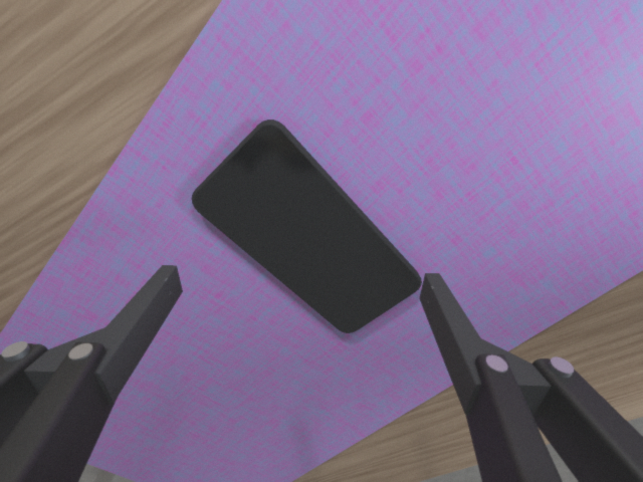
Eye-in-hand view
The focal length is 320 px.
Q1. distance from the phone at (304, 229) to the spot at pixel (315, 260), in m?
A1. 0.022 metres

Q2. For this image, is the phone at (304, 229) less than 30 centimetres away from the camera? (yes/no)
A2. yes

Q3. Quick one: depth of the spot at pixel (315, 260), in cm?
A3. 19.9 centimetres

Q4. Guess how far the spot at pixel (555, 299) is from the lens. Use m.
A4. 0.230 metres

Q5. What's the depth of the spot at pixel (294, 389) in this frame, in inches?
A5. 10.6 inches

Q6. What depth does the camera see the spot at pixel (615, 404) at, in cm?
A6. 29.4 centimetres

